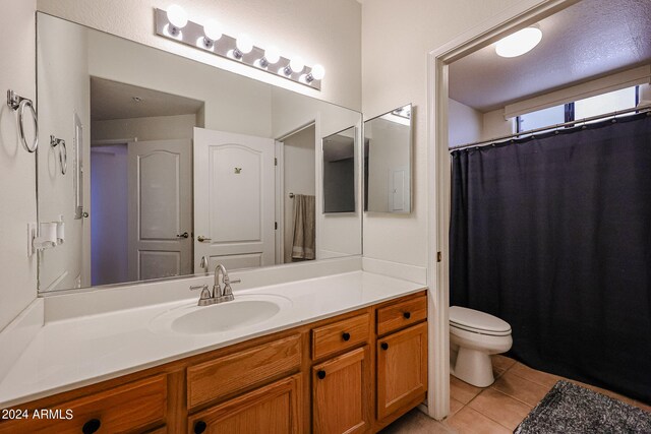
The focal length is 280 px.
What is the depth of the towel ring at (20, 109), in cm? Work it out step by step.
Edges: (12, 90), (34, 152)
Real size: about 19.9 cm
Size in the image = sqrt((34 - 12)^2 + (152 - 90)^2) = 66 px
Depth = focal length * real size / size in the image = 280 * 19.9 / 66 = 84.4 cm
